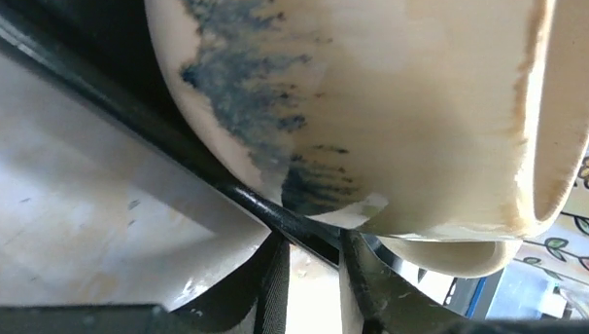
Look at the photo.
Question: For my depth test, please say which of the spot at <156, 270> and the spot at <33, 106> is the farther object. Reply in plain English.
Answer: The spot at <156, 270>, it's more distant.

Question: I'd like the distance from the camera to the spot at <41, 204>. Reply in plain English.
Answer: 3.8 inches.

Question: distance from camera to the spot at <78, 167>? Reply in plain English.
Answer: That's 4.0 inches.

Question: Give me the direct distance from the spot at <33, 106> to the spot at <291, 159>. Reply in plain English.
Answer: Approximately 2.2 inches.

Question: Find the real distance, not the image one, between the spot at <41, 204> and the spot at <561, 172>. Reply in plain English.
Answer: About 4.9 inches.

